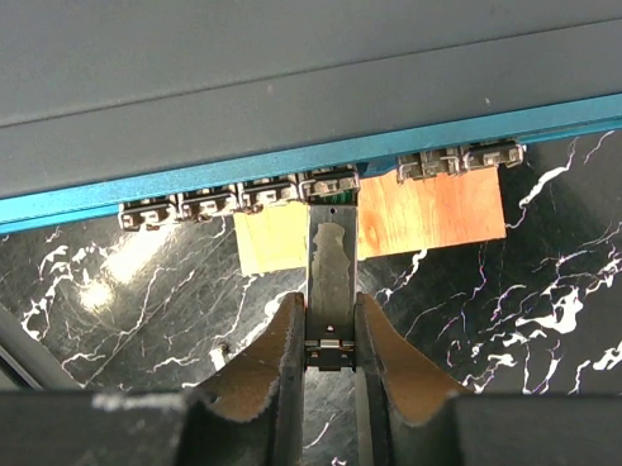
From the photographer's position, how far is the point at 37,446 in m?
0.033

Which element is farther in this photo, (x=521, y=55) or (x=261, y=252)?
(x=261, y=252)

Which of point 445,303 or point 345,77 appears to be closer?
point 345,77

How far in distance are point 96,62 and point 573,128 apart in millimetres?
108

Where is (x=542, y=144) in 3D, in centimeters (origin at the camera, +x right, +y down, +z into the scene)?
(19.4, -7.4, 40.4)

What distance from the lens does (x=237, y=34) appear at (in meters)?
0.108

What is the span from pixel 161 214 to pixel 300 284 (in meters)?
0.319

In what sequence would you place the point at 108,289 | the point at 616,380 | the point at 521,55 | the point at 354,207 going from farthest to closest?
the point at 108,289 → the point at 616,380 → the point at 354,207 → the point at 521,55

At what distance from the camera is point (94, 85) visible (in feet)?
0.361

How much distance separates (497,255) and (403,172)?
32.8 centimetres

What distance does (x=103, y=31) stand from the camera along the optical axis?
0.110m

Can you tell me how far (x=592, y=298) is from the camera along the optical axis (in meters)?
0.401

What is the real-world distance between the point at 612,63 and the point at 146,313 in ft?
1.389

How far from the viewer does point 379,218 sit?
41.1cm

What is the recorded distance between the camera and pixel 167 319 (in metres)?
0.450

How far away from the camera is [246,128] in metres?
0.108

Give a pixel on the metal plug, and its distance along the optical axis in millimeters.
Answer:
(332,265), 133 millimeters

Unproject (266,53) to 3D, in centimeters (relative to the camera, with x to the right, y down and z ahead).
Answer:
(-0.9, -3.9, 10.8)
